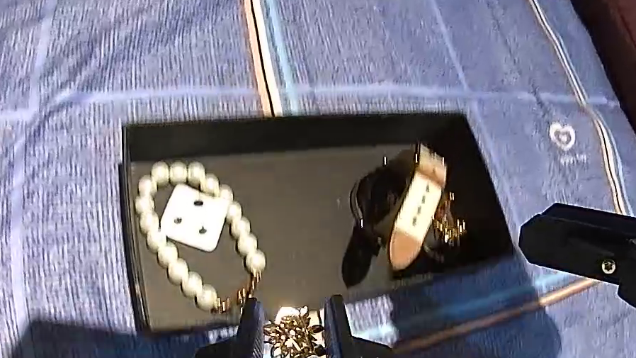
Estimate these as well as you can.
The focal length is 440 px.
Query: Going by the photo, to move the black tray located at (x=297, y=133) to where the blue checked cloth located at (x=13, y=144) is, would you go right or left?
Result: left
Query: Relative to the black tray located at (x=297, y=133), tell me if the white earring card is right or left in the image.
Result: left
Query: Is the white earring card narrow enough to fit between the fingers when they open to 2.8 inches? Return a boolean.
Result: true
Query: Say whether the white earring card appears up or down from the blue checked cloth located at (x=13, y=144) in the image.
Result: down
